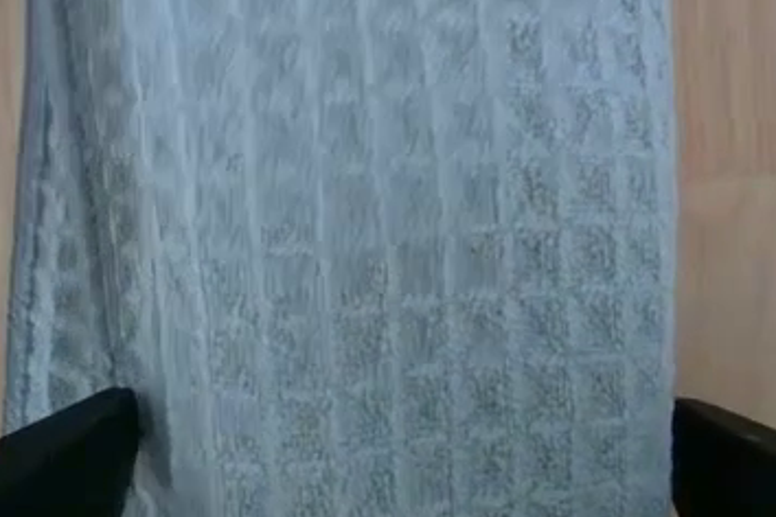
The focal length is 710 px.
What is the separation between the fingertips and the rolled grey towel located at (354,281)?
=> Estimated at 3 cm.
